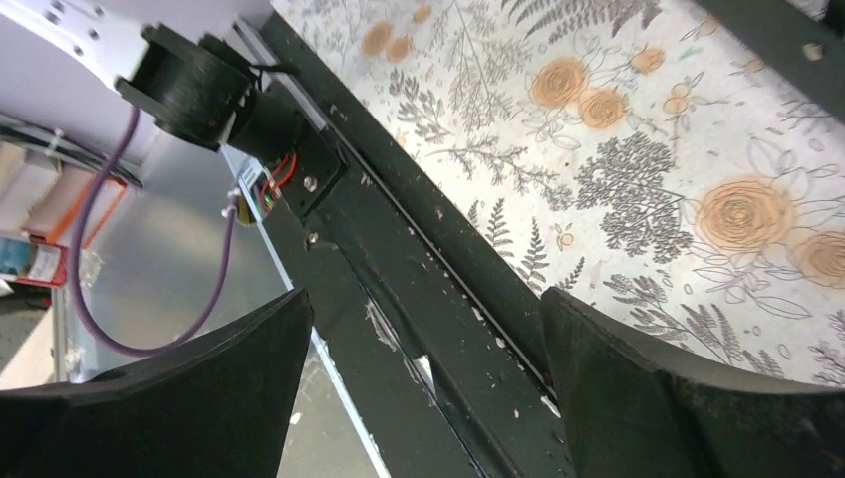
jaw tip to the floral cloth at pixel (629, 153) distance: 0.185 m
